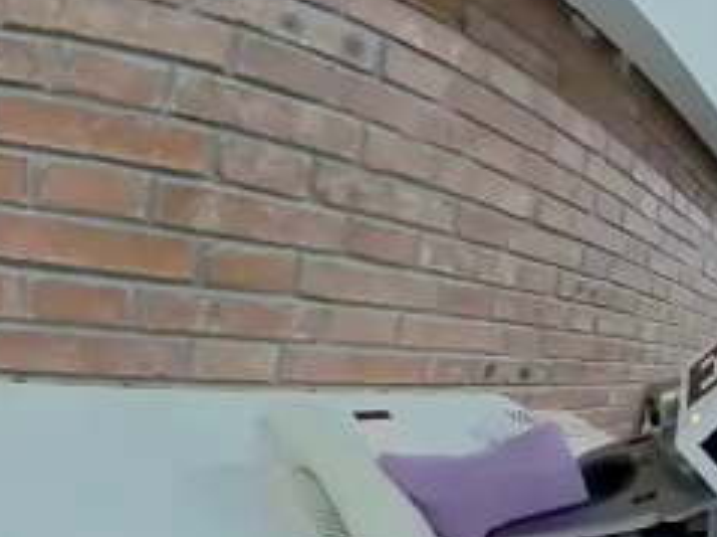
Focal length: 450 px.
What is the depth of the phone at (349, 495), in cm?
27.4
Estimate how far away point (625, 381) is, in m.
1.07
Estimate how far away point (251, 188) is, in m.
0.51
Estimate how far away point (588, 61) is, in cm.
70.5
